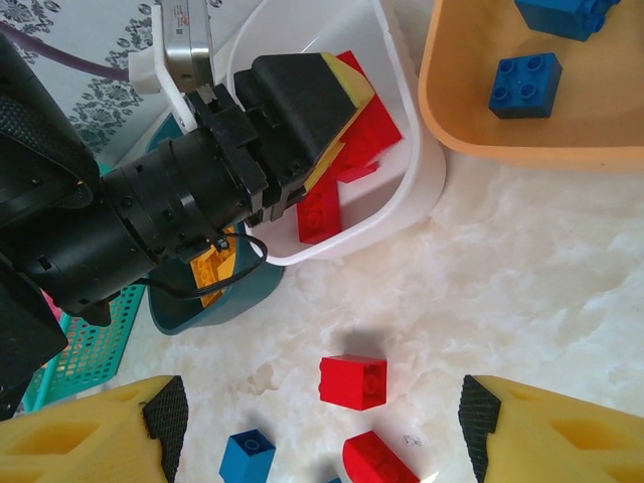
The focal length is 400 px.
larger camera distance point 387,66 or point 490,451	Point 387,66
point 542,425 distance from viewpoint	2.6 inches
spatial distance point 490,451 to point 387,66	12.4 inches
